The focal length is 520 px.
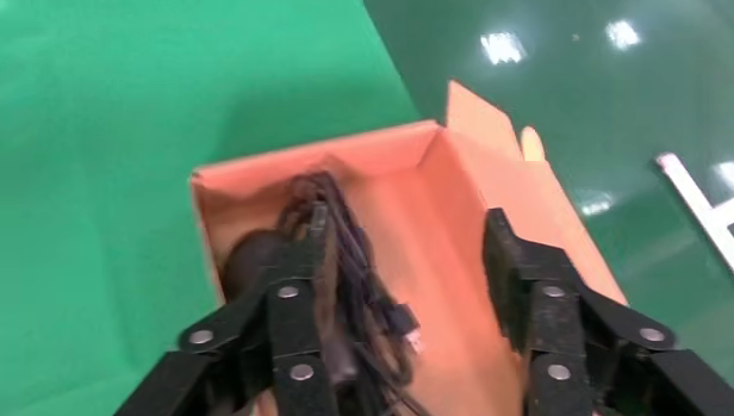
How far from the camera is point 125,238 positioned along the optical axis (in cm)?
36.7

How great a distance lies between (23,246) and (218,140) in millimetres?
160

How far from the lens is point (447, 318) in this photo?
38.5 centimetres

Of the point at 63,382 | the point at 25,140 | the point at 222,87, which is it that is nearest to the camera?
the point at 63,382

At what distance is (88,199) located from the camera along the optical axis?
1.228ft

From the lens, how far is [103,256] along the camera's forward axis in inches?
13.99

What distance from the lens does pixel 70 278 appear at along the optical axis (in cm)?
34.2

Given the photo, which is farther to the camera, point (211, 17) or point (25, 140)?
point (211, 17)

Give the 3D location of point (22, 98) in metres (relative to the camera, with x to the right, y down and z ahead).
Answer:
(-0.265, -0.084, 0.402)

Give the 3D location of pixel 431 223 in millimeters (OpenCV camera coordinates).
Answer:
(52, 12, 416)

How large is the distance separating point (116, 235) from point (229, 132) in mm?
126

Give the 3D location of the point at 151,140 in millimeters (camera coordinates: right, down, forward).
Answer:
(-171, -54, 415)

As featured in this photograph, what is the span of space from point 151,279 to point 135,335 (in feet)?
0.131

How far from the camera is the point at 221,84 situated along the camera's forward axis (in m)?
0.467

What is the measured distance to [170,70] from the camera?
18.03 inches

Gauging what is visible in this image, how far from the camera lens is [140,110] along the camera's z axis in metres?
0.428

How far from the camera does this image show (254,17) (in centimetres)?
52.6

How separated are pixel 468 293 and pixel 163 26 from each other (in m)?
0.364

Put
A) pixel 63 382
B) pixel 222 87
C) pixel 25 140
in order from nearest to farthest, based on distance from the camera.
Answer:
pixel 63 382 → pixel 25 140 → pixel 222 87

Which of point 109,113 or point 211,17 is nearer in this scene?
point 109,113

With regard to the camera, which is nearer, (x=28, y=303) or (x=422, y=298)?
(x=28, y=303)

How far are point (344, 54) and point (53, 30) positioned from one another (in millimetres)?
260

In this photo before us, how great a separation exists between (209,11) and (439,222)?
0.309 meters
